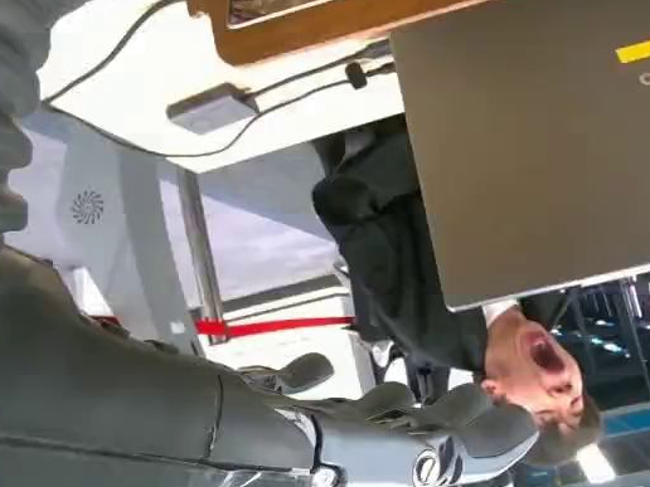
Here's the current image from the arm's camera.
Question: does the camera sit more than 100 centimetres from point (176,55)
Answer yes or no.
Answer: No

Question: does the camera sit more than 50 centimetres from point (626,218)
Answer yes or no.
Answer: No

Question: does the camera sit more than 10 centimetres from point (554,86)
Answer yes or no.
Answer: Yes

Question: does the camera sit more than 20 centimetres from point (189,61)
Answer yes or no.
Answer: Yes

Question: does the camera sit more than 70 centimetres from point (122,88)
Answer yes or no.
Answer: No

Question: does the camera sit more than 20 centimetres from point (62,53)
Answer yes or no.
Answer: Yes

Question: Can you tell how far point (612,173) is from the camera? Reply in plain English.
Answer: 29.4 centimetres from the camera.

